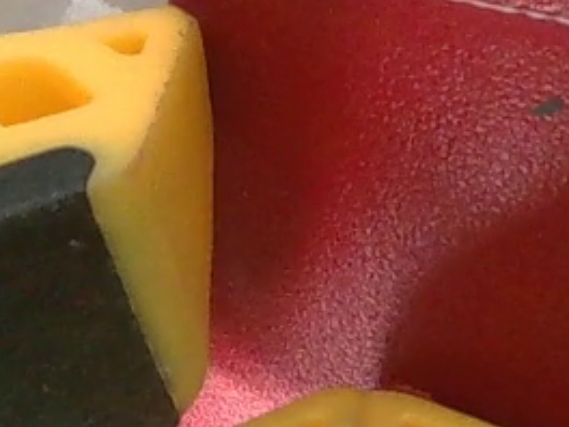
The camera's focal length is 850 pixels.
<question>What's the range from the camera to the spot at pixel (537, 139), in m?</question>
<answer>approx. 0.078m</answer>
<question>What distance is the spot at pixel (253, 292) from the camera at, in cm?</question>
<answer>approx. 10.5cm</answer>
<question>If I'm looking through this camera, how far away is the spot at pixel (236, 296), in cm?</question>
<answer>approx. 10.7cm</answer>
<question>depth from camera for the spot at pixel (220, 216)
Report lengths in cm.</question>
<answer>approx. 10.5cm</answer>
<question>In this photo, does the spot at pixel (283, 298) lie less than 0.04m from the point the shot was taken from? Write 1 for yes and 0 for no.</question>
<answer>0</answer>
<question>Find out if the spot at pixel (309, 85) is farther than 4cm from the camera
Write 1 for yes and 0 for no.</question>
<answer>1</answer>
